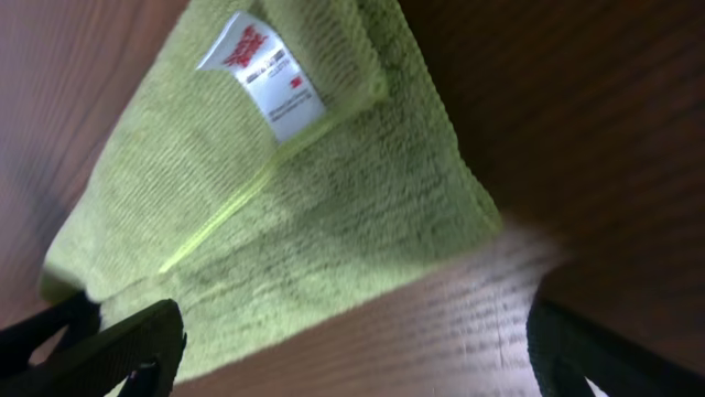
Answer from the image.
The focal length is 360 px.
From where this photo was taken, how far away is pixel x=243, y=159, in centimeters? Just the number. 13.2
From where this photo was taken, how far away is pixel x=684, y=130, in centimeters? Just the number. 7.3
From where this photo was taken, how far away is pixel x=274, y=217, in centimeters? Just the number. 12.9
